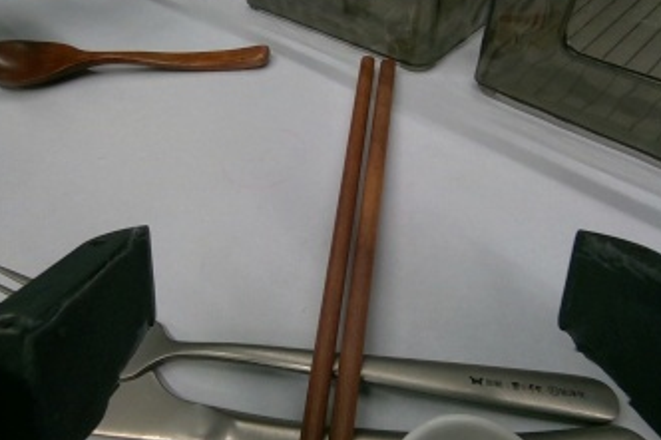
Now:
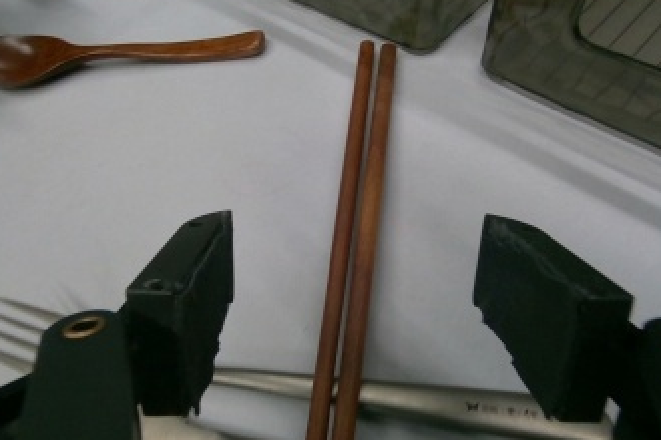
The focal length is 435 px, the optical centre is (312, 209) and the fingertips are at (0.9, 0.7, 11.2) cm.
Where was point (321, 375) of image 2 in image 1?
[321, 352]
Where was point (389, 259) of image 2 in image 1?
[389, 247]
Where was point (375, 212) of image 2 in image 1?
[376, 200]
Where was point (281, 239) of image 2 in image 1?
[281, 226]
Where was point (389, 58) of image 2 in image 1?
[388, 71]
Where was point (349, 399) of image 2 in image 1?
[350, 373]
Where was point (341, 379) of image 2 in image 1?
[342, 355]
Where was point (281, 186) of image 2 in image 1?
[282, 179]
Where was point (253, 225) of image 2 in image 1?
[252, 213]
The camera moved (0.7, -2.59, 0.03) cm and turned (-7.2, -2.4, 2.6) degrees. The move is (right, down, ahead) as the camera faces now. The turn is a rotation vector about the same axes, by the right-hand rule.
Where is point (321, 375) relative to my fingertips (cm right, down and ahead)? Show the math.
Same point in image 1: (321, 352)
Lens distortion: small
Corrected for the turn = (321, 352) rotated by (7.2, 2.4, -2.6) degrees = (344, 293)
Shift in y = 293 − 375 = -82 px
Pixels from centre = 293 − 209 = 84 px
Depth = (focal length × move down − pixels from centre × move ahead) / shift = (435 × (-2.59) − 84 × 0.03) / (-82) = (-1126.65 − 2.52) / (-82) = -1129.17 / (-82) = 13.8 cm
Right of the camera = (x − centre x) × depth / focal length = (321 − 312) × 13.8 / 435 = 0.3 cm
Down from the camera = (y − centre y) × depth / focal length = (375 − 209) × 13.8 / 435 = 5.3 cm
Offset = (right, down, depth) − fingertips = (0.3, 5.3, 13.8) − (0.9, 0.7, 11.2) = (-0.6, 4.6, 2.6) cm
Between the fingers? no
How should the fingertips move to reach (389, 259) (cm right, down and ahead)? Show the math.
Same point in image 1: (389, 247)
Lens distortion: small
Corrected for the turn = (389, 247) rotated by (7.2, 2.4, -2.6) degrees = (408, 188)
Shift in y = 188 − 259 = -71 px
Pixels from centre = 188 − 209 = -21 px
Depth = (focal length × move down − pixels from centre × move ahead) / shift = (435 × (-2.59) − (-21) × 0.03) / (-71) = (-1126.65 − (-0.63)) / (-71) = -1126.02 / (-71) = 15.9 cm
Right of the camera = (x − centre x) × depth / focal length = (389 − 312) × 15.9 / 435 = 2.8 cm
Down from the camera = (y − centre y) × depth / focal length = (259 − 209) × 15.9 / 435 = 1.8 cm
Offset = (right, down, depth) − fingertips = (2.8, 1.8, 15.9) − (0.9, 0.7, 11.2) = (1.9, 1.1, 4.7) cm
Between the fingers? no
